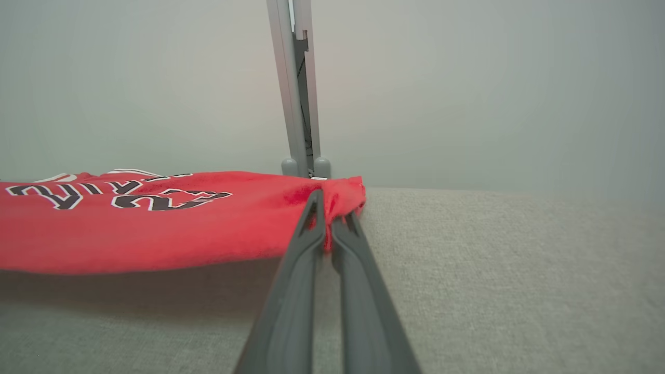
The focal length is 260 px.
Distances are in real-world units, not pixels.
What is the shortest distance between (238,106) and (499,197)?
1.634 ft

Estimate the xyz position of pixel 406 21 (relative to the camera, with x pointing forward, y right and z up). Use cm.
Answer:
(43.0, 12.7, 27.8)

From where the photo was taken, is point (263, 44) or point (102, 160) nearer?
point (263, 44)

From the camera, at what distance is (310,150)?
60.5cm

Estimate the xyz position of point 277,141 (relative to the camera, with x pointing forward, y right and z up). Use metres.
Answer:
(0.576, -0.122, 0.096)

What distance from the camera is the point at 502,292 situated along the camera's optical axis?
17.3 centimetres

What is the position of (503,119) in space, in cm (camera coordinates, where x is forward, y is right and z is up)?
(49.9, 34.1, 12.8)

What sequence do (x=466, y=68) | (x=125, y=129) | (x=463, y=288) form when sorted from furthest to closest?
(x=125, y=129), (x=466, y=68), (x=463, y=288)

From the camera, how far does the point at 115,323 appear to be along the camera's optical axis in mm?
161

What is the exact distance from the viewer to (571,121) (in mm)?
483

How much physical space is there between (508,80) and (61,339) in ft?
2.151

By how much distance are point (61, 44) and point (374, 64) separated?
65.2cm

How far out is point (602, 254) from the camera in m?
0.199

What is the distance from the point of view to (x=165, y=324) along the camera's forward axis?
0.161m

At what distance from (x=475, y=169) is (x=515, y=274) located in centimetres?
43.2

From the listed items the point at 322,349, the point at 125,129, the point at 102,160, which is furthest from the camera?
the point at 102,160

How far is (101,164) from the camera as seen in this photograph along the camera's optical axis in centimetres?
66.3

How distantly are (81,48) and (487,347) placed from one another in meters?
0.798

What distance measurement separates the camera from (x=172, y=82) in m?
0.522

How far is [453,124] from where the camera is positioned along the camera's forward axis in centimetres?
51.6

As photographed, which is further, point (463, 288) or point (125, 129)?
point (125, 129)

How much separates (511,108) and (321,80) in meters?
0.374

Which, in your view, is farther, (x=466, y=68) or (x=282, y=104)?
(x=282, y=104)
